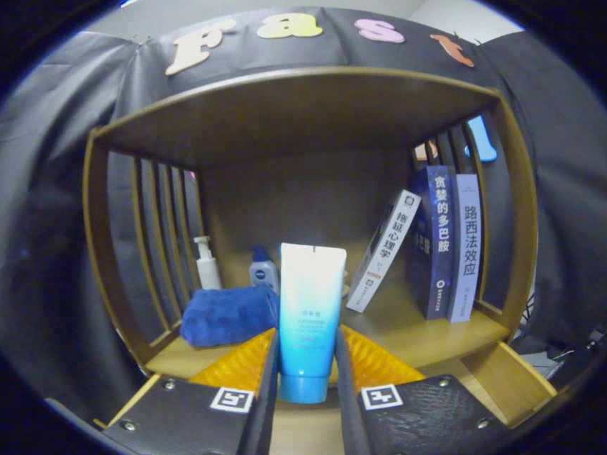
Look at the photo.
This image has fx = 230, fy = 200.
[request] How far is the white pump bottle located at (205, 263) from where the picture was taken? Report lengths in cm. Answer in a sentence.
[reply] The estimated depth of the white pump bottle located at (205, 263) from the camera is 46.4 centimetres.
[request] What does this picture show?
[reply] A gripper holds a blue-and-white tube in front of a wooden shelf with books, bottles and a blue cloth, with dark fabric around it.
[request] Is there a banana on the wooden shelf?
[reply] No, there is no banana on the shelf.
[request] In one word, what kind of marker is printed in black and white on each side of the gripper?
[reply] Fiducial
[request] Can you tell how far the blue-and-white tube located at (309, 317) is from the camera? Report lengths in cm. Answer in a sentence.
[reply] The range from the camera to the blue-and-white tube located at (309, 317) is 11.4 centimetres.
